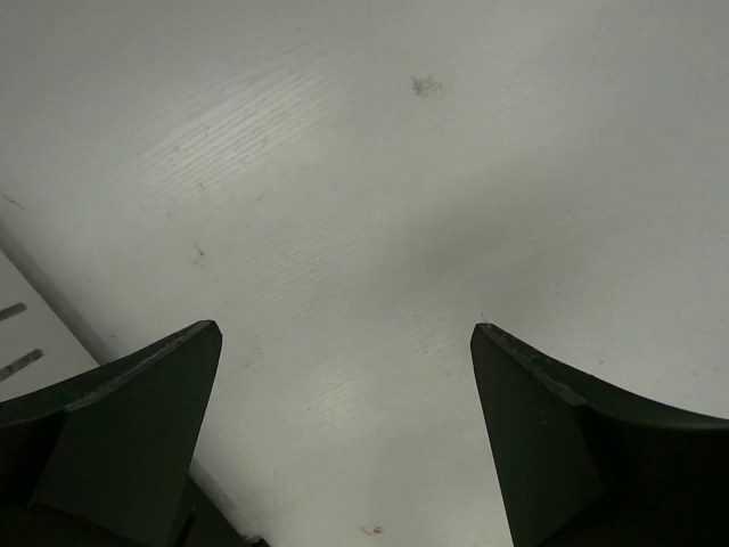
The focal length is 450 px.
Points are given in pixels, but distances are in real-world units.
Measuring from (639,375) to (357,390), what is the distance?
0.225 metres

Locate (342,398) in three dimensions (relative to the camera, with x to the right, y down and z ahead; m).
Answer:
(-0.014, 0.093, 0.354)

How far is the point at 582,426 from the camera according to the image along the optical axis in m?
0.075

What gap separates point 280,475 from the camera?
371 mm

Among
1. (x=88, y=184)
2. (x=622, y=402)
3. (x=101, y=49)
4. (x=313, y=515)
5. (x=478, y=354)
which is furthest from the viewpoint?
(x=313, y=515)

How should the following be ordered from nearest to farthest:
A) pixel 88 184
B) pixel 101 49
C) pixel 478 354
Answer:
pixel 478 354 < pixel 101 49 < pixel 88 184

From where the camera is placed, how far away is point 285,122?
30.3 centimetres

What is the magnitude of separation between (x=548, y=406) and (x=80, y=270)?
34.3 cm

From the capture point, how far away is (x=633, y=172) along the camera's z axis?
0.313 metres

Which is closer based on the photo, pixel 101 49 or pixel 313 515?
pixel 101 49

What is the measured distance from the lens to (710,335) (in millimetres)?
343

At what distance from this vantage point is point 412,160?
12.20 inches

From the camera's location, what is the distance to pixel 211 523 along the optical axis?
335mm

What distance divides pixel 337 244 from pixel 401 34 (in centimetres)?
14.6

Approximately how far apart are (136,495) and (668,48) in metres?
0.380

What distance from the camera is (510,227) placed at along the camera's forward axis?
0.322 m

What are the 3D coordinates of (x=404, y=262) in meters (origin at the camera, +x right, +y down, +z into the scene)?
(0.033, -0.013, 0.328)

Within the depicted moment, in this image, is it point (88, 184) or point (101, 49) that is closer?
point (101, 49)

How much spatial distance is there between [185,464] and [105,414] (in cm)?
4.6

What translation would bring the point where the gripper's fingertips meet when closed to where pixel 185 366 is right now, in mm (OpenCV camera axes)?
(-43, 7, -27)

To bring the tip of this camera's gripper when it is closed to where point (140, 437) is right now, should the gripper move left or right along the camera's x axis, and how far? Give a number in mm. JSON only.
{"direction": "left", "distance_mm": 43}

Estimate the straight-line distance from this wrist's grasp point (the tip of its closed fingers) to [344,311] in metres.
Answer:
0.187

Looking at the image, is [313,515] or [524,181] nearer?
[524,181]

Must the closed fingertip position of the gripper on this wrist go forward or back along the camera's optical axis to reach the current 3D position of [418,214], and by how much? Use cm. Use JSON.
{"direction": "forward", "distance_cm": 17.0}

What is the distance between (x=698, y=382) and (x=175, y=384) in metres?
0.402

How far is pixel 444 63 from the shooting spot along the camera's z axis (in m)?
0.295

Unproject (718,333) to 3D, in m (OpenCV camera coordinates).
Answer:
(0.279, 0.041, 0.343)
